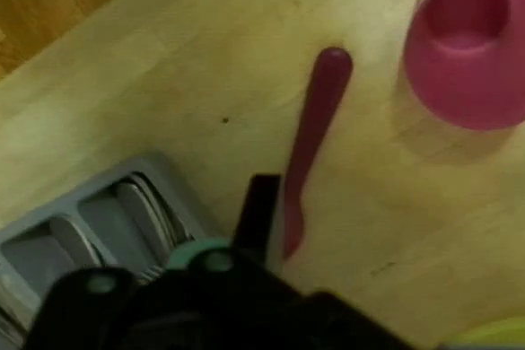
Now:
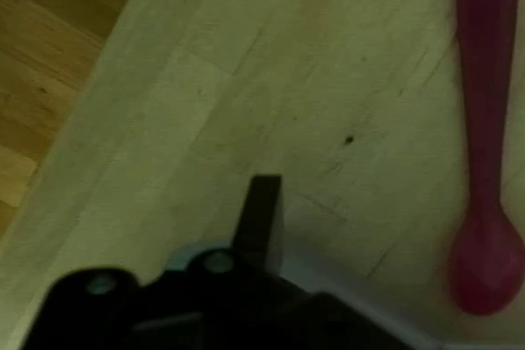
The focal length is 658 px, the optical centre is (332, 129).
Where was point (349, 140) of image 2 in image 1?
[225, 121]
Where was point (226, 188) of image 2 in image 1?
[140, 117]
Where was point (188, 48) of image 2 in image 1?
[151, 27]
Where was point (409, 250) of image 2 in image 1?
[235, 202]
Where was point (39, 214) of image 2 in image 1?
[20, 83]
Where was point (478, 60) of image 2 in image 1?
[314, 107]
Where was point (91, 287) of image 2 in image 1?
on the gripper
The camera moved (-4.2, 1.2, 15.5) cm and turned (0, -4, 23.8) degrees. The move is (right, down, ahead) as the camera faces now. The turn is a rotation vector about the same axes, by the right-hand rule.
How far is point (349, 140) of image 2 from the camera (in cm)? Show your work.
Same point in image 1: (225, 121)
Lens distortion: small
Without the rotation = (225, 121) rotated by (0, 4, -23.8) degrees = (276, 155)
Parallax in x = 276 − 349 = -73 px
Pixels from centre = 276 − 332 = -56 px
Depth = (focal length × move right − pixels from centre × move ahead) ÷ parallax = (658 × (-4.2) − (-56) × 15.5) ÷ (-73) = (-2763.6 − (-868)) ÷ (-73) = -1895.6 ÷ (-73) = 26.0 cm
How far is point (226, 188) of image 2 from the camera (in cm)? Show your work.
Same point in image 1: (140, 117)
Lens distortion: small
Without the rotation = (140, 117) rotated by (0, 4, -23.8) degrees = (199, 185)
Parallax in x = 199 − 226 = -27 px
Pixels from centre = 199 − 332 = -133 px
Depth = (focal length × move right − pixels from centre × move ahead) ÷ parallax = (658 × (-4.2) − (-133) × 15.5) ÷ (-27) = (-2763.6 − (-2061.5)) ÷ (-27) = -702.1 ÷ (-27) = 26.0 cm
